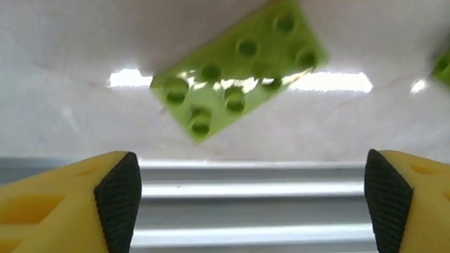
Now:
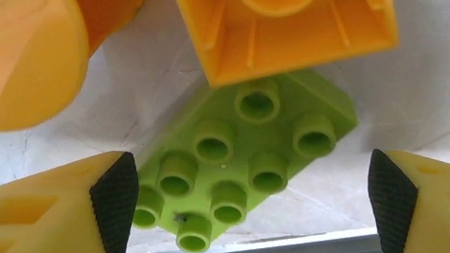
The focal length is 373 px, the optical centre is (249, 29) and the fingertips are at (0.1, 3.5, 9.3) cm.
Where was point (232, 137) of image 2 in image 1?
[261, 46]
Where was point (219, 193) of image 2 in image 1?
[231, 94]
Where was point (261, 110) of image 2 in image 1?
[284, 31]
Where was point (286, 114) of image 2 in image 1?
[296, 38]
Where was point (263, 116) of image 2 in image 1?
[285, 34]
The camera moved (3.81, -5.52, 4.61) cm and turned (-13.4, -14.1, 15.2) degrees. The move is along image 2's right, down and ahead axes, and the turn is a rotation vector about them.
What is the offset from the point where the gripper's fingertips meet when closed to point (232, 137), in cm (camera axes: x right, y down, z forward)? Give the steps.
Match in image 1: (261, 46)
Lens distortion: small
Without the rotation = (261, 46) rotated by (13.4, 14.1, -15.2) degrees = (348, -59)
Parallax in y = -59 - 137 = -196 px
Pixels from centre = -59 - 29 = -88 px
Depth = (focal length * move down - pixels from centre * move ahead) / parallax = (373 * (-5.52) - (-88) * 4.61) / (-196) = (-2058.96 - (-405.68)) / (-196) = -1653.28 / (-196) = 8.4 cm
Right of the camera = (x - centre x) * depth / focal length = (232 - 249) * 8.4 / 373 = -0.4 cm
Down from the camera = (y - centre y) * depth / focal length = (137 - 29) * 8.4 / 373 = 2.4 cm
From the fingertips = (right, down, depth) - fingertips = (-0.4, 2.4, 8.4) - (0.1, 3.5, 9.3) = (-0.5, -1.1, -0.9) cm
If I closed now, would that point be between the fingertips? maybe
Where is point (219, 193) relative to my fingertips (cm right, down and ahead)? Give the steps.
Match in image 1: (231, 94)
Lens distortion: small
Without the rotation = (231, 94) rotated by (13.4, 14.1, -15.2) degrees = (329, -3)
Parallax in y = -3 - 193 = -196 px
Pixels from centre = -3 - 29 = -32 px
Depth = (focal length * move down - pixels from centre * move ahead) / parallax = (373 * (-5.52) - (-32) * 4.61) / (-196) = (-2058.96 - (-147.52)) / (-196) = -1911.44 / (-196) = 9.8 cm
Right of the camera = (x - centre x) * depth / focal length = (219 - 249) * 9.8 / 373 = -0.8 cm
Down from the camera = (y - centre y) * depth / focal length = (193 - 29) * 9.8 / 373 = 4.3 cm
From the fingertips = (right, down, depth) - fingertips = (-0.8, 4.3, 9.8) - (0.1, 3.5, 9.3) = (-0.9, 0.8, 0.5) cm
If I closed now, would that point be between the fingertips? yes
